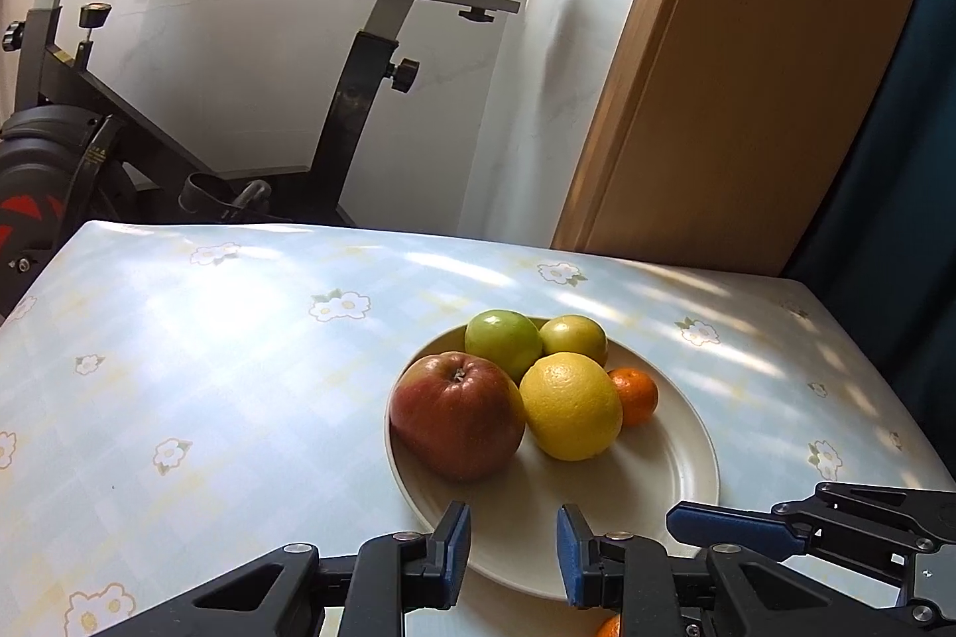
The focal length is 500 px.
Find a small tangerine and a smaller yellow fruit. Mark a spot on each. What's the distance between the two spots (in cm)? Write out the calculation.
Small tangerine: at (634, 395), depth ≈ 29.1 cm
Smaller yellow fruit: at (575, 337), depth ≈ 29.1 cm
Offset in the image plane ≈ 5.0 cm
Depth offset = 29.1 - 29.1 = 0.0 cm
Distance = √(offset in the image plane² + depth offset²) = √(5.0² + 0.0²) = 5.0 cm
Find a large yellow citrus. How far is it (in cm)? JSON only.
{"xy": [571, 405], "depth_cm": 25.0}
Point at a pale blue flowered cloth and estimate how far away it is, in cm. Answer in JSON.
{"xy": [189, 378], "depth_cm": 25.5}
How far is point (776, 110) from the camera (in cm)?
39.7
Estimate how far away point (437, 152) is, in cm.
93.2
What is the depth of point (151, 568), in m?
0.18
